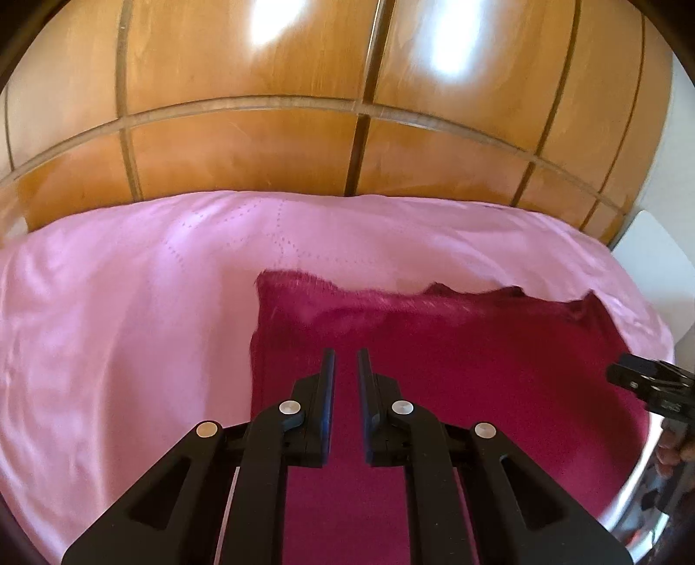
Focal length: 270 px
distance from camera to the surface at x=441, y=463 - 2.1 inches
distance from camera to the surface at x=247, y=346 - 8.0 inches
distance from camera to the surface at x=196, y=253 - 10.1 inches
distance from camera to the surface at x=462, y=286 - 11.9 inches
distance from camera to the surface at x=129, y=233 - 10.4 inches
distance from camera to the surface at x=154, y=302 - 8.2 inches
